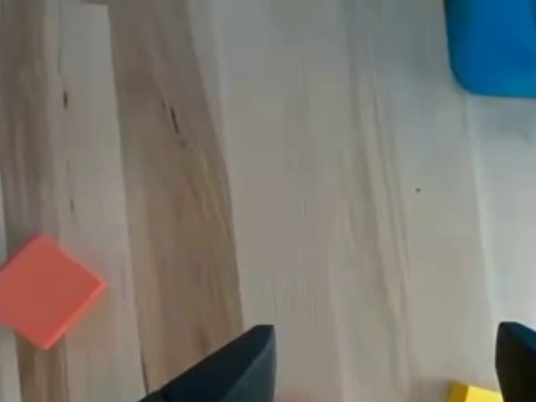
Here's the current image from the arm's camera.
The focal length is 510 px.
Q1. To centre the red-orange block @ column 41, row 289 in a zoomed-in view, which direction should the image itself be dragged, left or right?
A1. right

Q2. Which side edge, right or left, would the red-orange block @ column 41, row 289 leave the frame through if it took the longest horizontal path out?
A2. right

